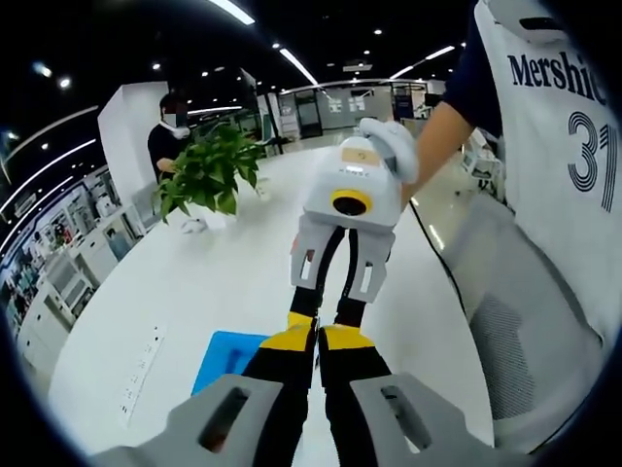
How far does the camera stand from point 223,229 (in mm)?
668

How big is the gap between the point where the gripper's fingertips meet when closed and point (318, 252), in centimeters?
7.4

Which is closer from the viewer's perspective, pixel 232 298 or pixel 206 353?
pixel 206 353

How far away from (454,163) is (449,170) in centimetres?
58.8

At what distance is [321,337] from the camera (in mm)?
109

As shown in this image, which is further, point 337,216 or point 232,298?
point 232,298

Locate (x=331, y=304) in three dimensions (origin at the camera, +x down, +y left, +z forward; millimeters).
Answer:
(120, -29, 346)

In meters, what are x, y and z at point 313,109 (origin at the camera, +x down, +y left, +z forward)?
(-3.907, 0.056, 5.546)

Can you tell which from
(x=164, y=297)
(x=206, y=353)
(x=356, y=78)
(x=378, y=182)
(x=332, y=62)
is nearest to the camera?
(x=378, y=182)

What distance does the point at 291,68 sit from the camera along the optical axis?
4.041m

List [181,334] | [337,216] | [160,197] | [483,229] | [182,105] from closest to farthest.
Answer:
[337,216] → [483,229] → [181,334] → [160,197] → [182,105]

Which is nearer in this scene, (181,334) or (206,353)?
(206,353)

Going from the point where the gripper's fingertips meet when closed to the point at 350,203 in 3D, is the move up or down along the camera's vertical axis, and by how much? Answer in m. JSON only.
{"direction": "up", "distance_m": 0.079}

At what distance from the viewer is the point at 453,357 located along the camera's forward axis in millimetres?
207

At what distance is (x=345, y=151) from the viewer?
0.128 m

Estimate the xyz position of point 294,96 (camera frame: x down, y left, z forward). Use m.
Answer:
(-4.346, 0.637, 5.390)

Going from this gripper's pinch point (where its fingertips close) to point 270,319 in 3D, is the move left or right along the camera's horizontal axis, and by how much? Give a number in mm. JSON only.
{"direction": "left", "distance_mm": 82}

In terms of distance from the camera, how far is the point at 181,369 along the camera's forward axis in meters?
0.247

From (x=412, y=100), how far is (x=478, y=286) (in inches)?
262.11

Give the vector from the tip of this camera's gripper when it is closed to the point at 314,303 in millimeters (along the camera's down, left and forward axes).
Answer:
(-3, 4, 46)

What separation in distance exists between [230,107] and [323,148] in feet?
15.955

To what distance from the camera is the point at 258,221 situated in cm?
66.7

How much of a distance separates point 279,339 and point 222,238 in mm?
590

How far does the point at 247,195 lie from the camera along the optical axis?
3.032ft

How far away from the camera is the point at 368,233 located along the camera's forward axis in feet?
0.568

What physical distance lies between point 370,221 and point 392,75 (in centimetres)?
676.3

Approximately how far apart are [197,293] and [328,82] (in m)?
6.651
